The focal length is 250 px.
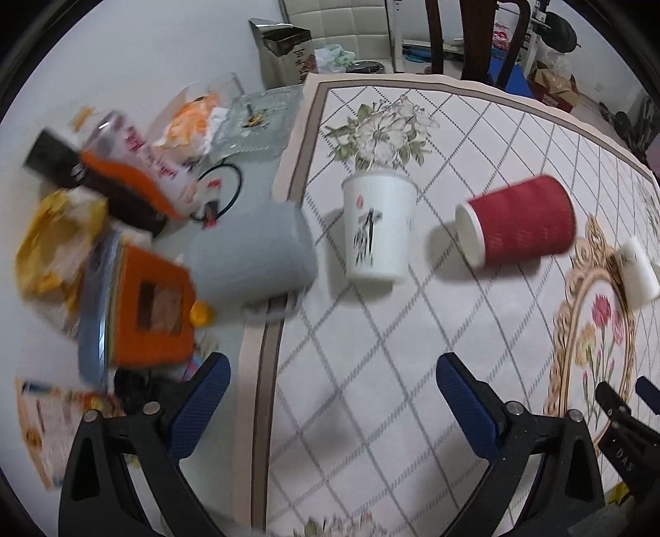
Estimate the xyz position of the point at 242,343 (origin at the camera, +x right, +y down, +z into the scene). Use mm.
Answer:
(-96, 69, 257)

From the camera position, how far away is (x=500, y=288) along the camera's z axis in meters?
0.220

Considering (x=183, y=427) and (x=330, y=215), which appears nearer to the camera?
(x=183, y=427)

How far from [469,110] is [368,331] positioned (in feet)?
1.139

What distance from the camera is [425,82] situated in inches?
11.75

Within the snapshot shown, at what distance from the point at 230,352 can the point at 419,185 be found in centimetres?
28.4

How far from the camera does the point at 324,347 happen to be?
0.789ft

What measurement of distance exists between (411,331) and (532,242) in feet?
0.465

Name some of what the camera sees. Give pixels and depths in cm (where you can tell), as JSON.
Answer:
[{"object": "red ribbed paper cup", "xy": [519, 223], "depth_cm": 16.7}, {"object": "dark chair", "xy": [474, 37]}, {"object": "patterned tablecloth", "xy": [412, 371], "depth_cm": 22.0}, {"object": "cable", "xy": [241, 180]}, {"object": "white cup", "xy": [378, 227], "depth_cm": 19.6}, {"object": "grey mug", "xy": [251, 260], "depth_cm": 19.3}]

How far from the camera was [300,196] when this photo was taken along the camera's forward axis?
28.3 centimetres

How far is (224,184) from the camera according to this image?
320mm

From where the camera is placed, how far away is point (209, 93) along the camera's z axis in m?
0.318

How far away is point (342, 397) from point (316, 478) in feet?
0.335

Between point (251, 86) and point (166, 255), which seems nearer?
point (166, 255)

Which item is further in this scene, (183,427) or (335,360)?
(335,360)

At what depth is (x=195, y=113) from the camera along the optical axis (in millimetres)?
310

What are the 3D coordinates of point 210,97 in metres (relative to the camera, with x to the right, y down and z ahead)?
(-0.210, -0.316, 0.319)

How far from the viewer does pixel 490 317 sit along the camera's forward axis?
216 mm
